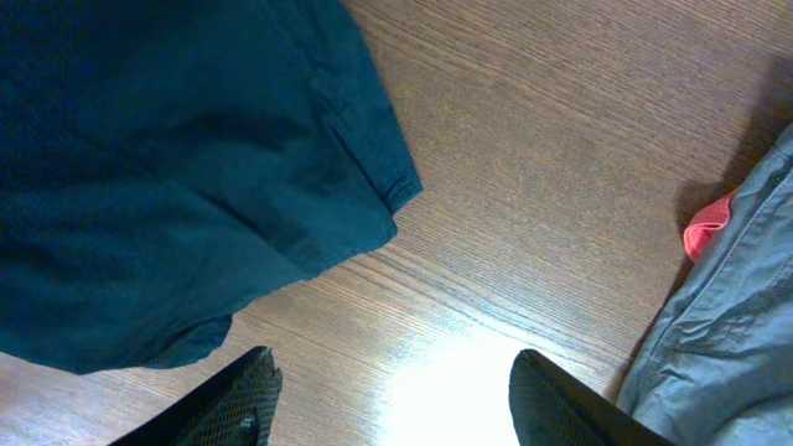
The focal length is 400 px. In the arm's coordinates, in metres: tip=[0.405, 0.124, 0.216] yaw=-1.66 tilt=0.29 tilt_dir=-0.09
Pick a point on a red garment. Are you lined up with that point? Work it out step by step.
Red garment: pixel (711, 218)
Spot straight below the gripper: (394, 226)
Offset right in the image ≈ 0.236 m
Offset up in the image ≈ 0.010 m
Image right, in the arm's axes = (cos(yaw), sin(yaw)) = (cos(-1.66), sin(-1.66)) = (-0.089, -0.996)
Image up, in the arm's axes = (-sin(yaw), cos(yaw)) = (0.996, -0.089)
Move = offset right × image right + offset up × image up = 0.236 × (-0.089, -0.996) + 0.010 × (0.996, -0.089) = (-0.011, -0.236) m
New position = tip + move = (0.405, 0.124) + (-0.011, -0.236) = (0.394, -0.112) m
Length of the move = √((-0.011)² + (-0.236)²) = 0.236 m
Lined up (within 0.02 m)? 0.236 ≥ 0.02, so no
